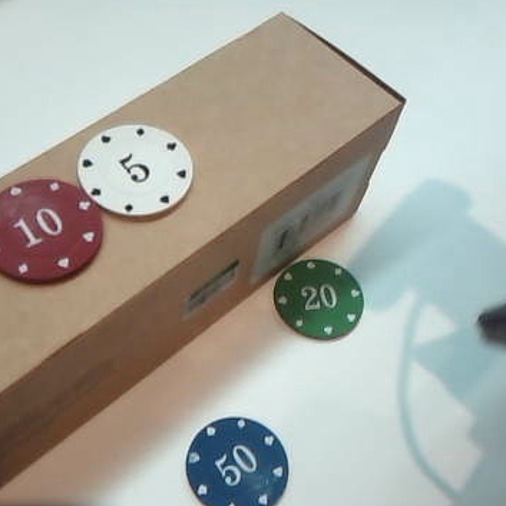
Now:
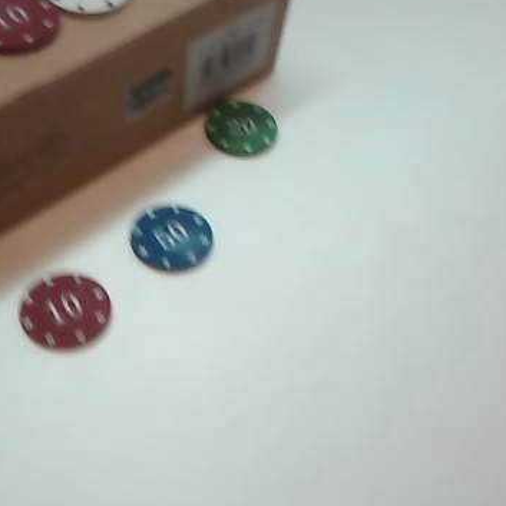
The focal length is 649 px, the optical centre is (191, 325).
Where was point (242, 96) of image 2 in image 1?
[320, 251]
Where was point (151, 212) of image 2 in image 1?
[211, 427]
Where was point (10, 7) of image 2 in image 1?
[39, 209]
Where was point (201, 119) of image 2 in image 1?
[270, 285]
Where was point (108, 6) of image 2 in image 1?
[163, 202]
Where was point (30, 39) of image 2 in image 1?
[66, 261]
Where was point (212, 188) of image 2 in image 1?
[285, 390]
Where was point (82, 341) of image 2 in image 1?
out of view
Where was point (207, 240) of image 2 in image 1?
[279, 470]
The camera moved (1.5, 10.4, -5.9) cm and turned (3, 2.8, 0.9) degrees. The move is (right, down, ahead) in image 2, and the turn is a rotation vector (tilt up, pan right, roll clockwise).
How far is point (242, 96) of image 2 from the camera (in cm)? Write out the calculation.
Match in image 1: (320, 251)
Lens distortion: small
Without the rotation = (320, 251) rotated by (-3, -2.8, -0.9) degrees = (286, 284)
Shift in y = 284 - 96 = 188 px
Pixels from centre = 284 - 325 = -41 px
Depth = (focal length * move down - pixels from centre * move ahead) / shift = (649 * 10.4 - (-41) * (-5.9)) / 188 = (6749.6 - 241.9) / 188 = 6507.7 / 188 = 34.6 cm
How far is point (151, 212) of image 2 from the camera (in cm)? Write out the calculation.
Match in image 1: (211, 427)
Lens distortion: small
Without the rotation = (211, 427) rotated by (-3, -2.8, -0.9) degrees = (181, 462)
Shift in y = 462 - 212 = 250 px
Pixels from centre = 462 - 325 = 137 px
Depth = (focal length * move down - pixels from centre * move ahead) / shift = (649 * 10.4 - 137 * (-5.9)) / 250 = (6749.6 - (-808.3)) / 250 = 7557.9 / 250 = 30.2 cm
